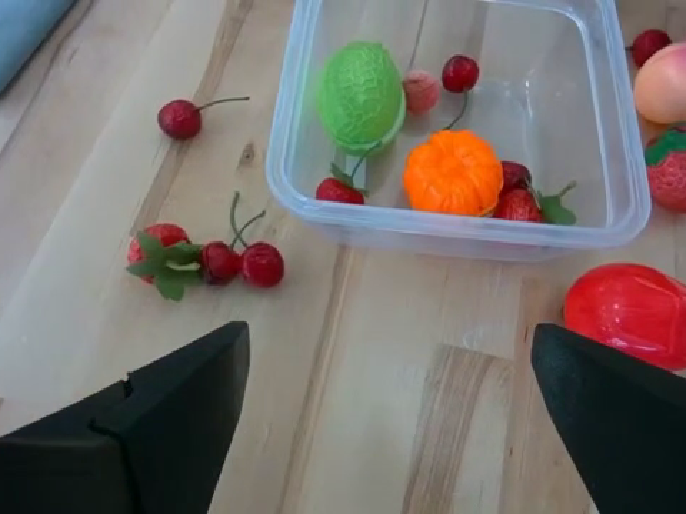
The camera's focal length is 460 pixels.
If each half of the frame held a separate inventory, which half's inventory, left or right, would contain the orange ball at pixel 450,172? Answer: right
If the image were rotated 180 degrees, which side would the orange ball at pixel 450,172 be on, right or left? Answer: left
